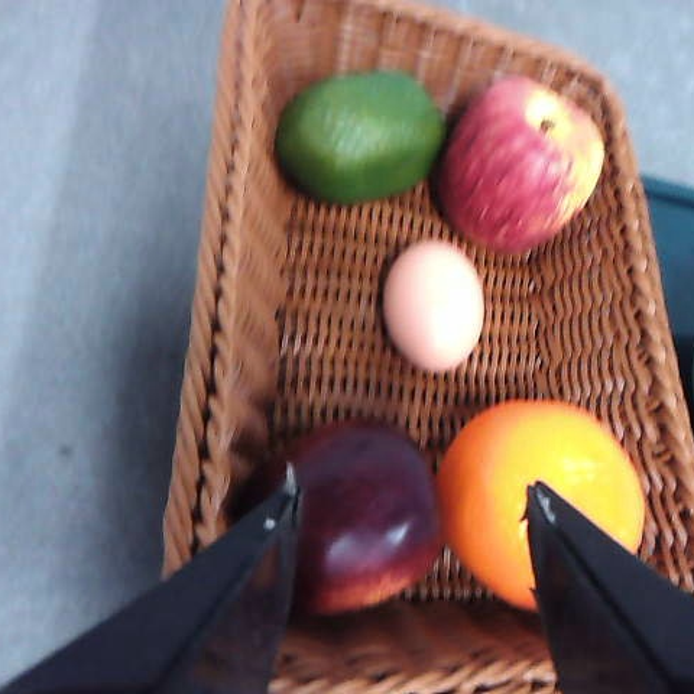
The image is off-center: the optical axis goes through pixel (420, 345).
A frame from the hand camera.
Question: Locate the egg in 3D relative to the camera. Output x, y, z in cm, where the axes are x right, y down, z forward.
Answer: (0.5, -2.2, 27.1)

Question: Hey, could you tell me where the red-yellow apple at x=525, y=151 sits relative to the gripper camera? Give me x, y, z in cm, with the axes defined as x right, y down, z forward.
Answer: (4.4, -8.2, 27.7)

